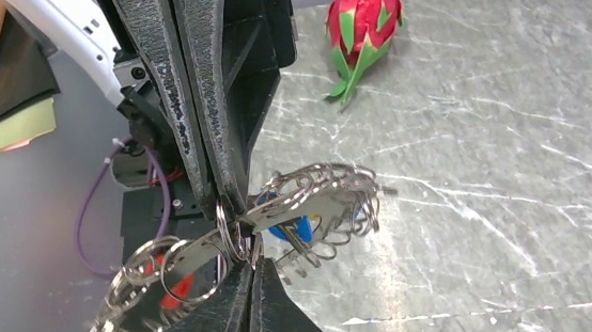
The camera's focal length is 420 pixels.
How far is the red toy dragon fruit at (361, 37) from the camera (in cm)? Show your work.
True size ≈ 8.1 cm
Edges: (329, 37), (391, 37)
Size in the image = 391 - 329 = 62 px
Depth = focal length * true size / size in the image = 420 * 8.1 / 62 = 54.9 cm
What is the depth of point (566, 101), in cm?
52.6
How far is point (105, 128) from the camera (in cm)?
62.2
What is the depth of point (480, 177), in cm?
50.0
